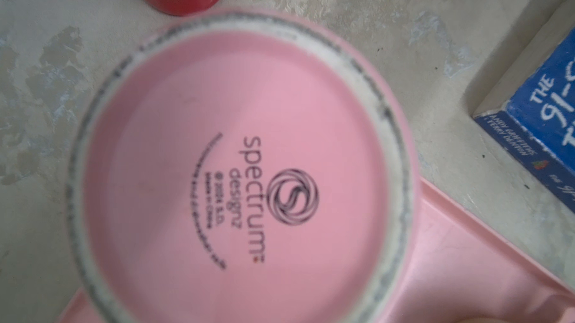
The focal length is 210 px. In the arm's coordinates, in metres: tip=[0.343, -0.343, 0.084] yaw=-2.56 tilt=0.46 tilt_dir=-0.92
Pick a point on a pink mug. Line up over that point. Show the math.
Pink mug: at (243, 191)
Where the gripper would land: (279, 244)
Offset right in the image ≈ -0.006 m
Offset up in the image ≈ 0.047 m
Image right, in the arm's axes = (cos(yaw), sin(yaw)) = (cos(-2.56), sin(-2.56)) = (-0.836, -0.549)
Image up, in the arm's axes = (-sin(yaw), cos(yaw)) = (0.549, -0.836)
Move = offset right * image right + offset up * image up = -0.006 * (-0.836, -0.549) + 0.047 * (0.549, -0.836) = (0.031, -0.036) m
Goal = tip + move = (0.343, -0.343) + (0.031, -0.036) = (0.374, -0.379) m
Length of the move = sqrt(0.031^2 + (-0.036)^2) = 0.048 m
Lined up before moving (within 0.02 m)? 0.048 >= 0.02, so no
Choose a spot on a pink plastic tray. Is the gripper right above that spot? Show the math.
Pink plastic tray: at (469, 275)
Where the gripper would land: (279, 244)
Offset right in the image ≈ 0.144 m
Offset up in the image ≈ -0.022 m
Image right, in the arm's axes = (cos(yaw), sin(yaw)) = (cos(-2.56), sin(-2.56)) = (-0.836, -0.549)
Image up, in the arm's axes = (-sin(yaw), cos(yaw)) = (0.549, -0.836)
Move = offset right * image right + offset up * image up = 0.144 * (-0.836, -0.549) + (-0.022) * (0.549, -0.836) = (-0.132, -0.061) m
Goal = tip + move = (0.343, -0.343) + (-0.132, -0.061) = (0.211, -0.404) m
Length of the move = sqrt((-0.132)^2 + (-0.061)^2) = 0.145 m
Lined up (within 0.02 m)? 0.145 >= 0.02, so no
